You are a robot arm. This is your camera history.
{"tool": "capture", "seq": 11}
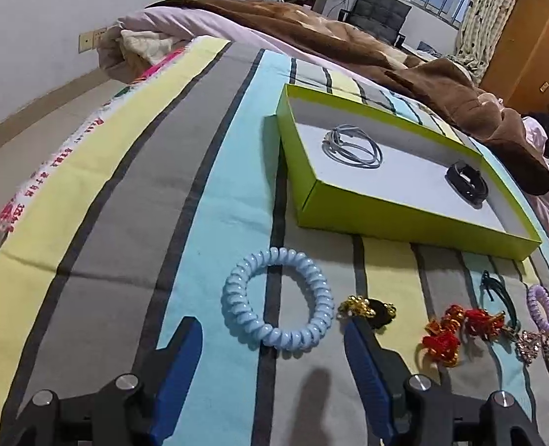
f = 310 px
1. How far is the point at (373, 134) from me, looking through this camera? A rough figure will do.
Its depth is about 30cm.
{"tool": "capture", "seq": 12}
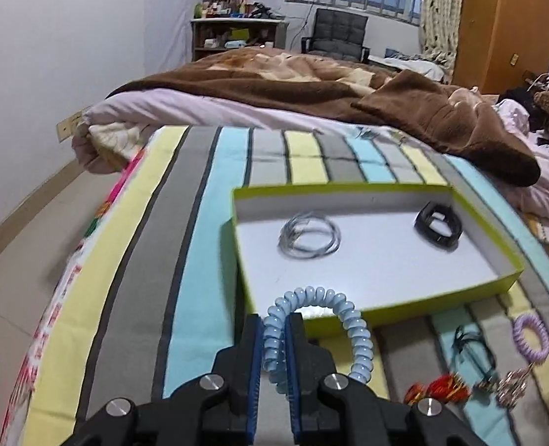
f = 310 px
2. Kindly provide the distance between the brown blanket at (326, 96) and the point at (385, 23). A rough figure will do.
approx 210cm
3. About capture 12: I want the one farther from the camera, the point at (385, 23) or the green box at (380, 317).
The point at (385, 23).
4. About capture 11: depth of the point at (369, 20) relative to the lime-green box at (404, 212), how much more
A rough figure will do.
Roughly 187cm farther from the camera.
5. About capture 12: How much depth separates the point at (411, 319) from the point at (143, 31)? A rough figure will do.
128cm behind.
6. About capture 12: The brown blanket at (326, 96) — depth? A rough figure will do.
Approximately 80cm.
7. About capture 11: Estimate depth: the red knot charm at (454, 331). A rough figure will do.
Roughly 15cm from the viewpoint.
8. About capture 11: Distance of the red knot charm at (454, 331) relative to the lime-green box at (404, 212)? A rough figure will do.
Around 8cm, point to point.
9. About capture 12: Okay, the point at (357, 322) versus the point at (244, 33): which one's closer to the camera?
The point at (357, 322) is nearer the lens.
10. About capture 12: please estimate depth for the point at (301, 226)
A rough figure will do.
Depth: 29cm.
